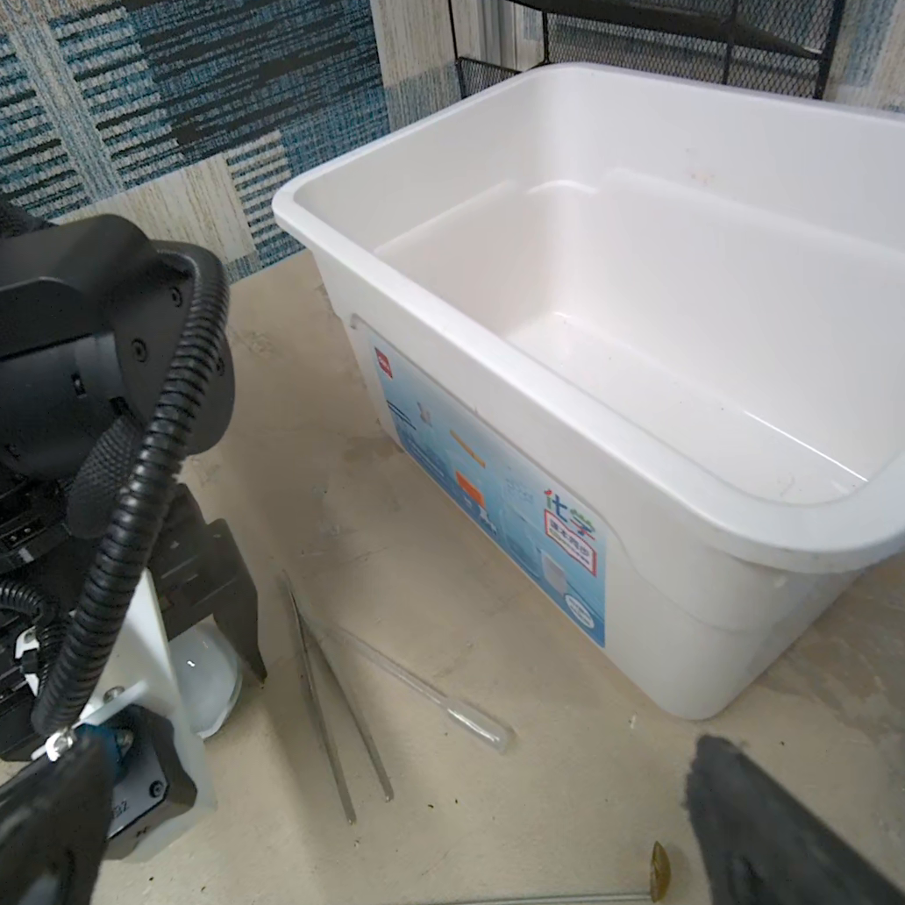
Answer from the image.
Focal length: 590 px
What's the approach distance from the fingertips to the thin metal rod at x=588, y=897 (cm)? 7.3 centimetres in the pointing direction.
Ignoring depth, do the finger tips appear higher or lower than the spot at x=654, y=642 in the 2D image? The finger tips are lower in the 2D image.
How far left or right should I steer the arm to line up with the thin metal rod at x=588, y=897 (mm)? 77 millimetres right to line up with the thin metal rod at x=588, y=897.
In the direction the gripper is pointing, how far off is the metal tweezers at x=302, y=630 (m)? Looks like 0.200 metres.
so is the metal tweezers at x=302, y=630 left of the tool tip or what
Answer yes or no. yes
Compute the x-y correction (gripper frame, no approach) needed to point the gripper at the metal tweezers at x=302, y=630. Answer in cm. In the gripper's frame, pointing the fingers straight at the metal tweezers at x=302, y=630 calls for a shift of 5.4 centimetres left and 15.8 centimetres down.
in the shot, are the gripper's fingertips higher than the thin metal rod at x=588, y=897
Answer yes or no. Yes.
